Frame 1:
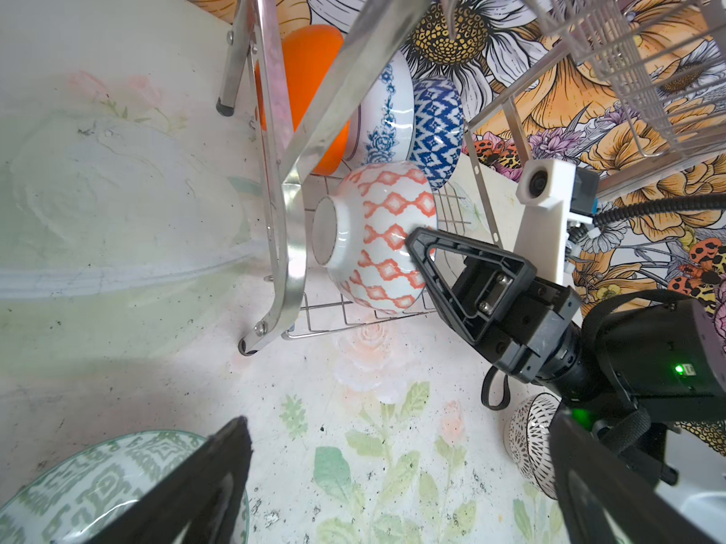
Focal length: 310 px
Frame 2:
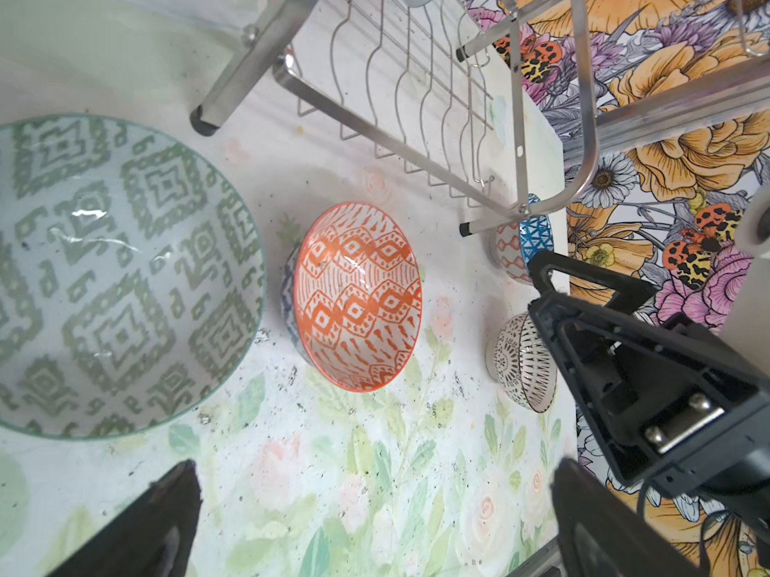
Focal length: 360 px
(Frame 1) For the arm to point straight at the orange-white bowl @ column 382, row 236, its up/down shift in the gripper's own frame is 0.5 in up.
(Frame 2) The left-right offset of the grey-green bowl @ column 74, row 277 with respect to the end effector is 5.5 in left.
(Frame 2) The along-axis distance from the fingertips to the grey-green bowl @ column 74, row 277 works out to 3.6 in.
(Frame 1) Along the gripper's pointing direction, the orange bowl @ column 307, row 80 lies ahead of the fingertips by 7.7 in.
